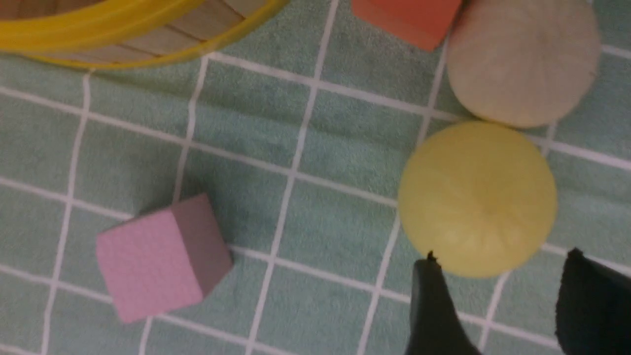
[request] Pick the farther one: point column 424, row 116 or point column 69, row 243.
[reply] Point column 69, row 243
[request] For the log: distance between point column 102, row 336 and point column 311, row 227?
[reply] 12.5 centimetres
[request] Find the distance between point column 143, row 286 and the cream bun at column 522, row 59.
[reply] 16.4 centimetres
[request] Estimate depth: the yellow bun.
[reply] 14.9 centimetres
